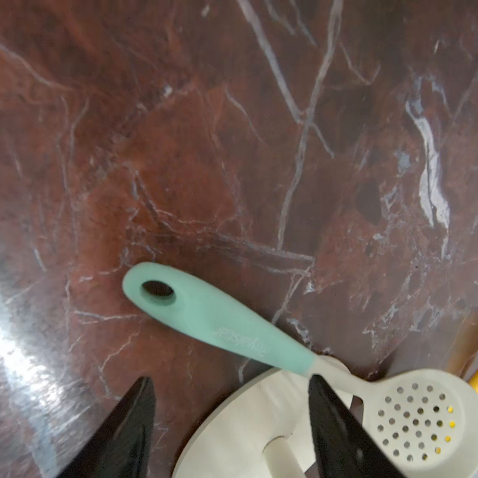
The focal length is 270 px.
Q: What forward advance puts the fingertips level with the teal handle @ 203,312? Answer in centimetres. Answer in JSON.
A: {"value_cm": 2.1}
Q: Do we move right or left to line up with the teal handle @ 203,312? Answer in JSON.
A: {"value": "left"}
